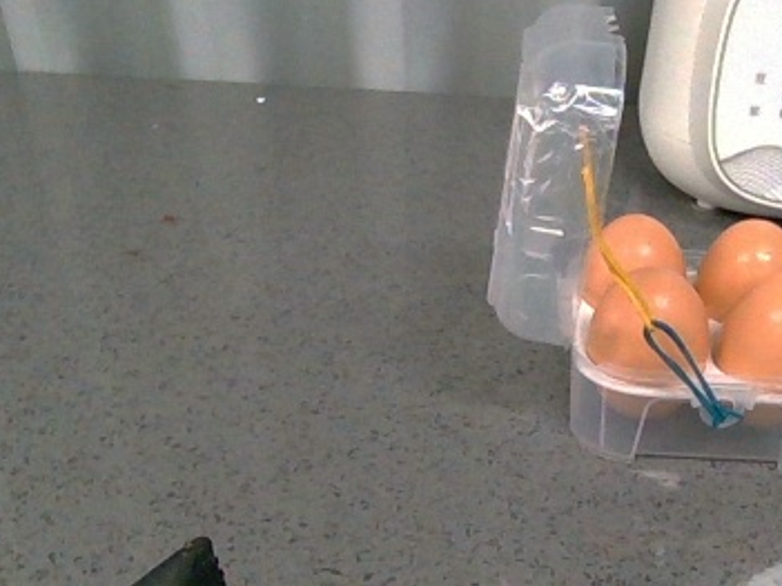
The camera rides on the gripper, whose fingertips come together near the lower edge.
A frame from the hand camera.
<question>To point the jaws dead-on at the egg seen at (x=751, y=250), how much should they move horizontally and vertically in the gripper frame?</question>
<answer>right: 3.4 in / down: 2.2 in</answer>
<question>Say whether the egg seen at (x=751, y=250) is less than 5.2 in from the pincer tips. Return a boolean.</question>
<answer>false</answer>
